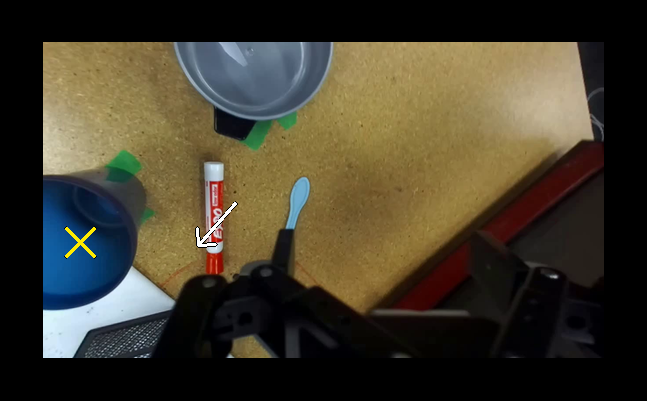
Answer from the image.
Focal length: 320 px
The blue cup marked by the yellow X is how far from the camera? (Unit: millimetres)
about 259 mm

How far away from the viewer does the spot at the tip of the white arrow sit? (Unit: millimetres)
about 337 mm

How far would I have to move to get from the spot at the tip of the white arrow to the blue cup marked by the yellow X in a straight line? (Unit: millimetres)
about 103 mm

